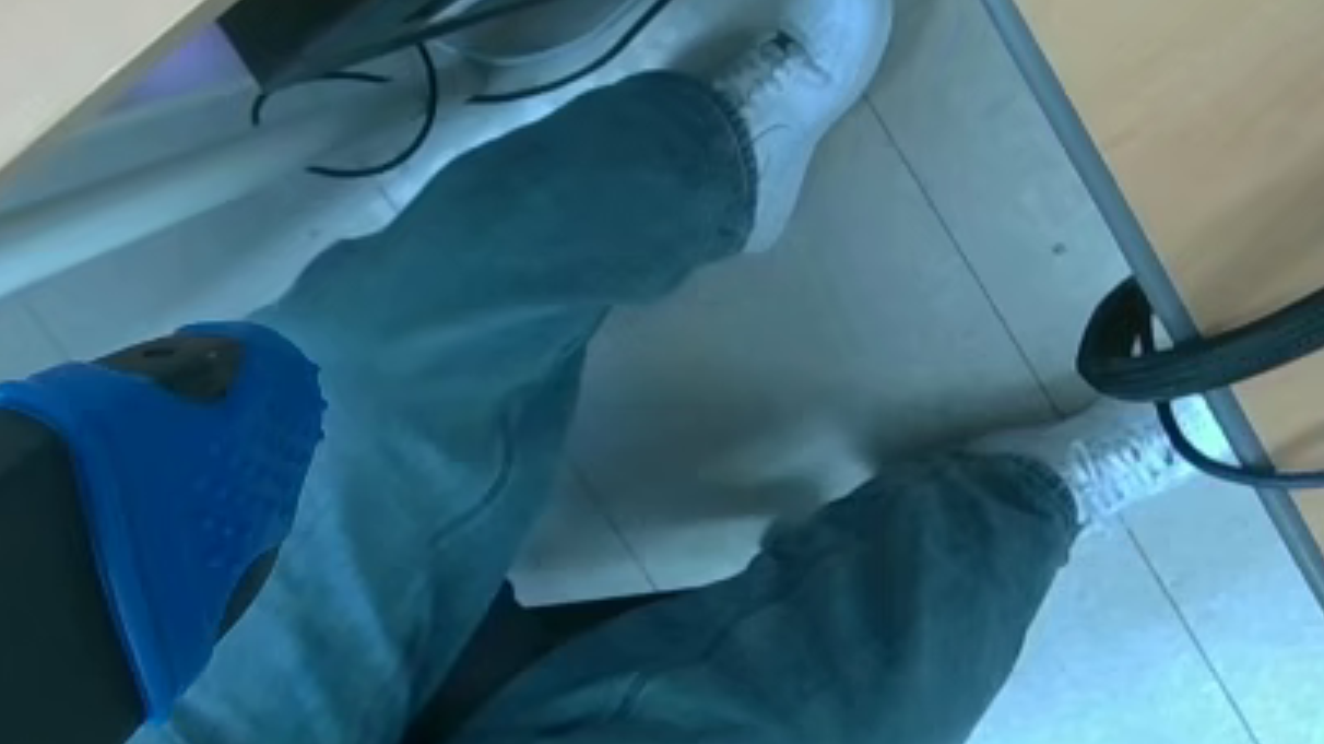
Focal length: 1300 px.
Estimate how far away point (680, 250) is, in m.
1.000
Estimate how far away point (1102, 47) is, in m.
0.370
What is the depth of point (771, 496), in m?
1.298
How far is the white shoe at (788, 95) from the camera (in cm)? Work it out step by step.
Physical size ≈ 9.6 cm
Opposite edges: (735, 64), (834, 122)
Apparent size = √((834 − 735)² + (122 − 64)²) = 115 px
Distance = focal length × physical size / apparent size = 1300 × 9.6 / 115 = 108.5 cm
